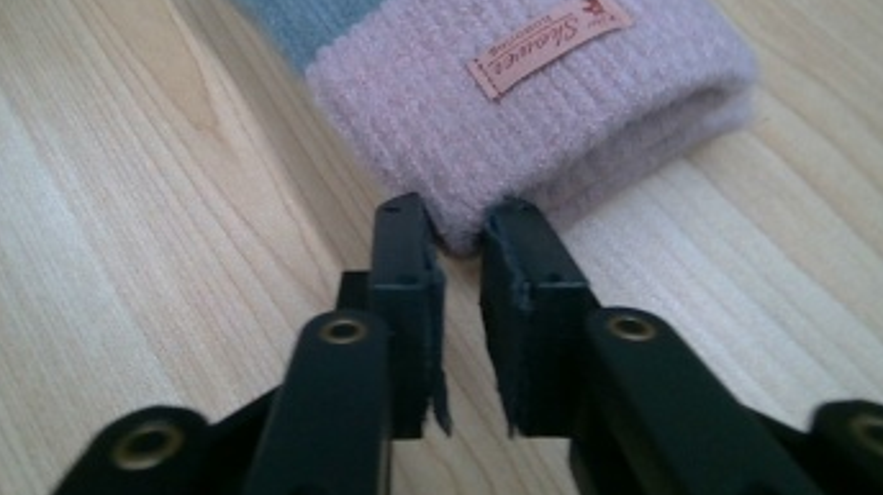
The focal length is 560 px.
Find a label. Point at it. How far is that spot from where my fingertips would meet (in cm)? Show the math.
Where the fingertips would meet: at (448, 232), depth: about 11.2 cm
Label: at (589, 14), depth: about 11.1 cm
Forward = object depth - fingertip depth = 11.1 - 11.2 = -0.1 cm
Right of the fingertips: about 2.8 cm
Down from the fingertips: about -4.4 cm
Total distance = sqrt(forward^2 + right^2 + down^2) = sqrt((-0.1)^2 + 2.8^2 + (-4.4)^2) = 5.2 cm
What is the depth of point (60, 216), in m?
0.13
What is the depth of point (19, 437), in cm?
11.8
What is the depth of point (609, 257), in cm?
13.3
